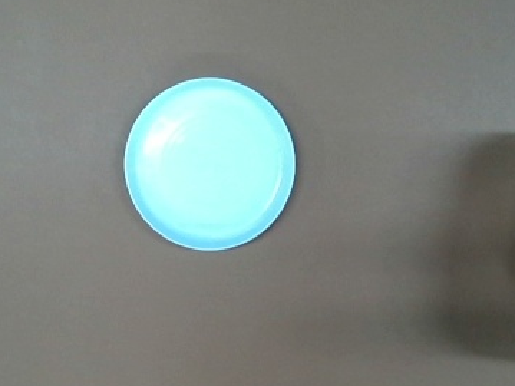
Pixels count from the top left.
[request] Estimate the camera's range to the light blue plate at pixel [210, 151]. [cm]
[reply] I'd estimate 61.4cm.
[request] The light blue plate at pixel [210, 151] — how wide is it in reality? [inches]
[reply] Approximately 7.3in.
